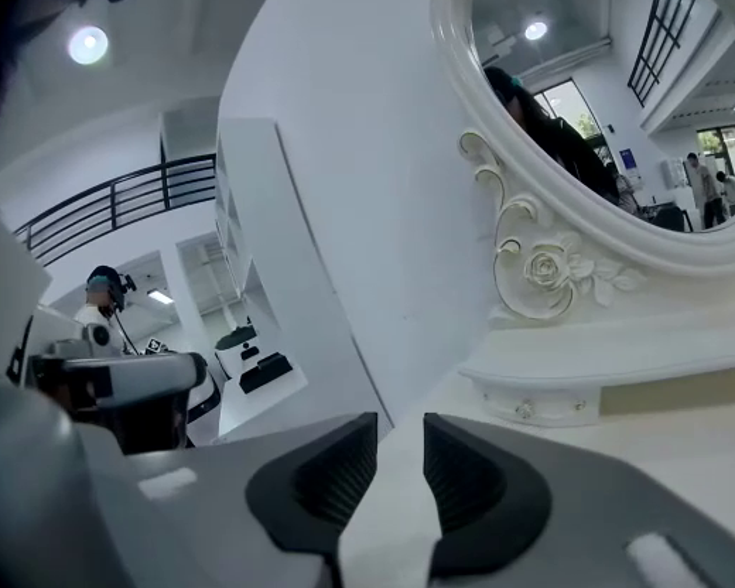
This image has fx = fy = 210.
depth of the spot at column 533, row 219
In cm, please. 23.0 cm
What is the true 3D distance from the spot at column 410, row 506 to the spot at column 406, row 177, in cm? 57.2 cm
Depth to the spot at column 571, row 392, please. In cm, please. 15.4 cm
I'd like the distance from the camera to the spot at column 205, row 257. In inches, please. 126.4 in
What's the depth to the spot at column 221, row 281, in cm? 345.5 cm
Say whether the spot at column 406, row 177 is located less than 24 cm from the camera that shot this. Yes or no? no
